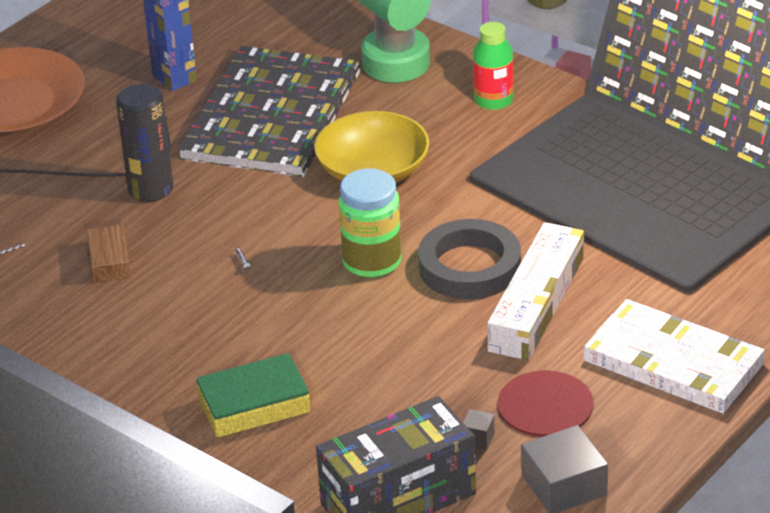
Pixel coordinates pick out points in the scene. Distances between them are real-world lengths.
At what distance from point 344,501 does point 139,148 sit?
1.974 feet

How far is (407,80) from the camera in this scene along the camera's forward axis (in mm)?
2940

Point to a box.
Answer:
[535, 292]

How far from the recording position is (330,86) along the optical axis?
2.92 m

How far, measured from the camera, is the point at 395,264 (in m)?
2.65

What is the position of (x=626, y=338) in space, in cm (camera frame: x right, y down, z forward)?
(25.2, 8.6, 251.6)

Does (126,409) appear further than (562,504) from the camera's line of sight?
Yes

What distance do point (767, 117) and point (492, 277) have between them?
38.6 centimetres

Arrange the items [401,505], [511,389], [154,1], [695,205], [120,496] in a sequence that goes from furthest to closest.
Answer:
[154,1]
[695,205]
[511,389]
[401,505]
[120,496]

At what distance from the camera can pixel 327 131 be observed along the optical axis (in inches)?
110.80

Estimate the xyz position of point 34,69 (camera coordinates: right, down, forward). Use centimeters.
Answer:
(-43.5, -23.2, 298.4)

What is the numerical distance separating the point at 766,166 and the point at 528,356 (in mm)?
412

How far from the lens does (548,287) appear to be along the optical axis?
255.6 cm

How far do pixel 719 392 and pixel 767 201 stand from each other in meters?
0.34

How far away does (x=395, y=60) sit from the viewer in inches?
115.07

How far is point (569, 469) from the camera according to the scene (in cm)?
233.2

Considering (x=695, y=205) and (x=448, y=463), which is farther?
(x=695, y=205)

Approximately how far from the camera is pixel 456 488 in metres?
2.35
